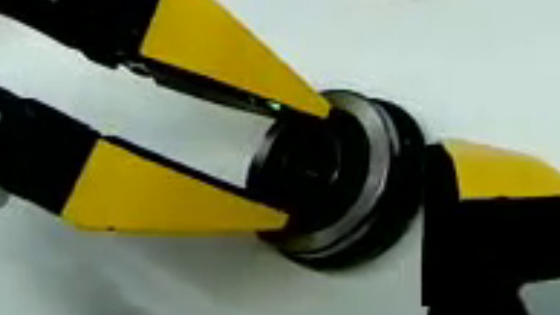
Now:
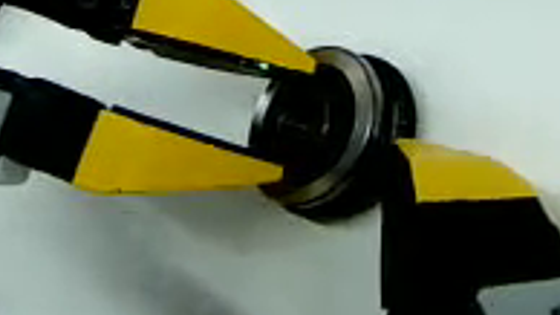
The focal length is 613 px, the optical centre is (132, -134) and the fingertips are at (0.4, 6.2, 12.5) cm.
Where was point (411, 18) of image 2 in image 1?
[430, 63]
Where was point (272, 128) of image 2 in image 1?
[275, 172]
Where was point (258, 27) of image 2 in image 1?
[272, 63]
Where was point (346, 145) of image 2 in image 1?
[358, 195]
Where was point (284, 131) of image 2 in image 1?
[289, 176]
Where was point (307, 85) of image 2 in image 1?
[317, 128]
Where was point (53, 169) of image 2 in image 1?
[39, 198]
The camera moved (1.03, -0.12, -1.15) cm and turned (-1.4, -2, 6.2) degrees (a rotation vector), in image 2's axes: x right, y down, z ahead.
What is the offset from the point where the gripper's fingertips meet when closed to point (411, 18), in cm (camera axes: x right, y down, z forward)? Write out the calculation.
In image 1: (430, 63)
Lens distortion: too large to triangulate
Depth by eye ≈ 14.5 cm
Right of the camera ≈ 7.3 cm
Down from the camera ≈ 4.0 cm
From the fingertips = (right, down, depth) - fingertips = (7.3, 4.0, 14.5) - (0.4, 6.2, 12.5) = (6.9, -2.2, 2.0) cm
Between the fingers? no
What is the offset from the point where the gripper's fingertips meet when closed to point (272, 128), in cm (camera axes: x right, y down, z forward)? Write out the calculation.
In image 1: (275, 172)
Lens distortion: too large to triangulate
Depth by eye ≈ 14.1 cm
Right of the camera ≈ 3.5 cm
Down from the camera ≈ 6.6 cm
From the fingertips = (right, down, depth) - fingertips = (3.5, 6.6, 14.1) - (0.4, 6.2, 12.5) = (3.1, 0.4, 1.6) cm
Between the fingers? no
